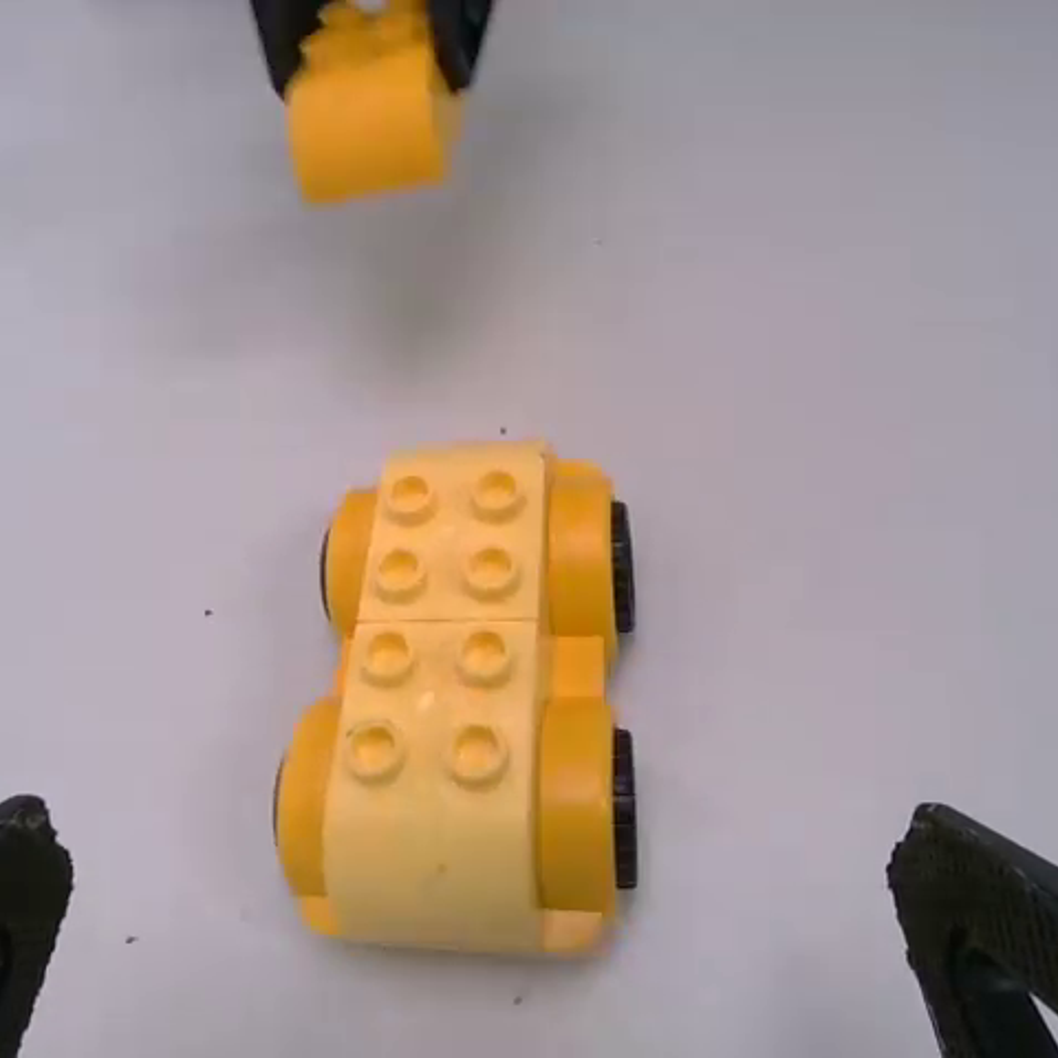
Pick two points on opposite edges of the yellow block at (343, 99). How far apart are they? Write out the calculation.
Actual size ≈ 3.2 cm
Edges: (290, 110), (441, 80)
Size in the image = √((441 - 290)² + (110 - 80)²) = 154 px
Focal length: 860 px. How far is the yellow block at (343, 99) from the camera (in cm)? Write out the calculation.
Distance from the camera = focal length × actual size / size in the image = 860 × 3.2 / 154 = 17.9 cm
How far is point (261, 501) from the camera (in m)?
0.22
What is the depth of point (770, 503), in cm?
19.1
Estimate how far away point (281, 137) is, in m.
0.31
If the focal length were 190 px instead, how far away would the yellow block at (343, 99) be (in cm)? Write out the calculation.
Distance from the camera = focal length × actual size / size in the image = 190 × 3.2 / 154 = 3.9 cm
